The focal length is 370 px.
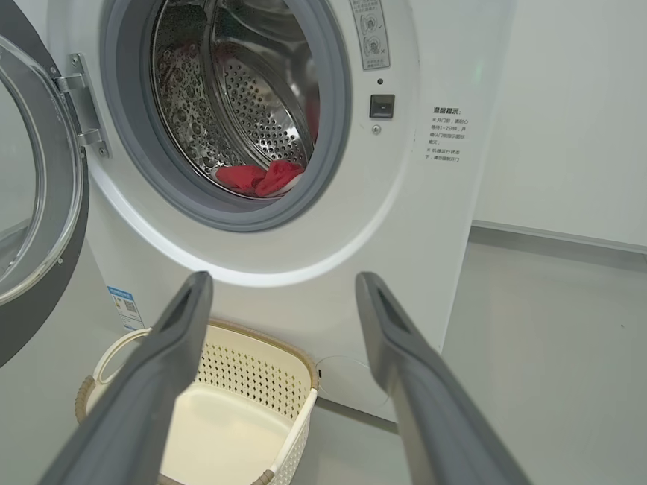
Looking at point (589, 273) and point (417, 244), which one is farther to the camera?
point (589, 273)

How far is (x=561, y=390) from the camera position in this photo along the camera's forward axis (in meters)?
0.609

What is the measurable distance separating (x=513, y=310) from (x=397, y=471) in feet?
1.479

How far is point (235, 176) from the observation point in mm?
510

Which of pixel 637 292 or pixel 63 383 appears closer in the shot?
pixel 63 383

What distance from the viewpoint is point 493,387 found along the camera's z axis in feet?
2.006

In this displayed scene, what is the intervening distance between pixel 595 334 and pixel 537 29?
57.7 centimetres

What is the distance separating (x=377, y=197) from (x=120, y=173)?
358 mm

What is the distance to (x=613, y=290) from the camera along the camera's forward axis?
0.849 m

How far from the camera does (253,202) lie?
18.76 inches

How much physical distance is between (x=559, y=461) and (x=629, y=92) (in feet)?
2.190

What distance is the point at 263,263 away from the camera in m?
0.470

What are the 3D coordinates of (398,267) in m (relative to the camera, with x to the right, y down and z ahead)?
(0.076, 0.027, 0.395)

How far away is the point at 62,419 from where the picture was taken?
1.647 feet

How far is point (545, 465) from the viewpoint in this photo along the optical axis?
0.497 m

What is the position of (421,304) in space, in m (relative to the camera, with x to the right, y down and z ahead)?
(0.104, 0.067, 0.409)

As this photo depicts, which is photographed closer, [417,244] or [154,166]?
[417,244]
